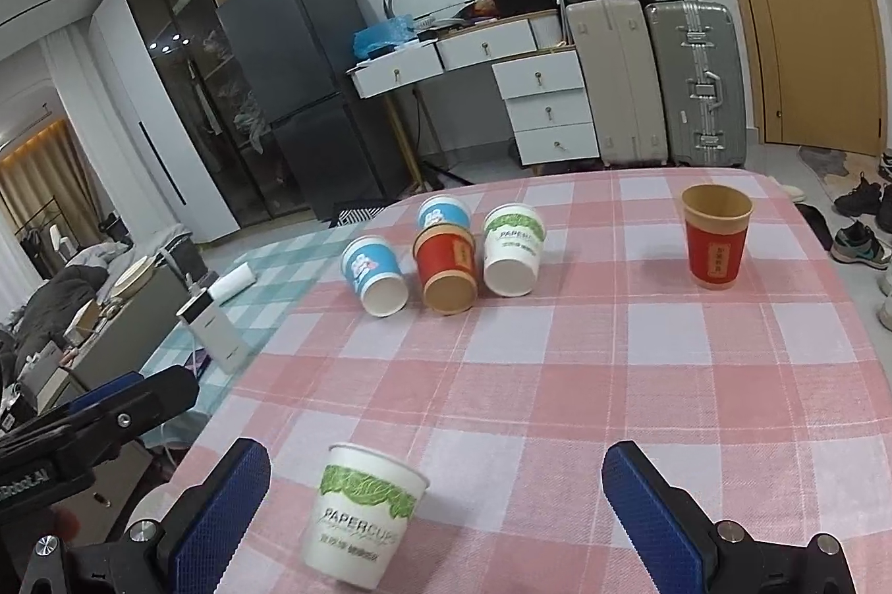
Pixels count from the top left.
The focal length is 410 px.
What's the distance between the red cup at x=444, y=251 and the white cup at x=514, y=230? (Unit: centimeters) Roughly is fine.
Around 8cm.
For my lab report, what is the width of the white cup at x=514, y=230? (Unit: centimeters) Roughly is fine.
I'd say 6cm.
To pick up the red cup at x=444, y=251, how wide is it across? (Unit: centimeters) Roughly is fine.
That'd be about 6cm.
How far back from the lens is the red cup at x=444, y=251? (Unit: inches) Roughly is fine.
Estimated at 17in.
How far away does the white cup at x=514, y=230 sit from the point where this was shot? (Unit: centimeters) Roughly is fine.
Around 41cm.
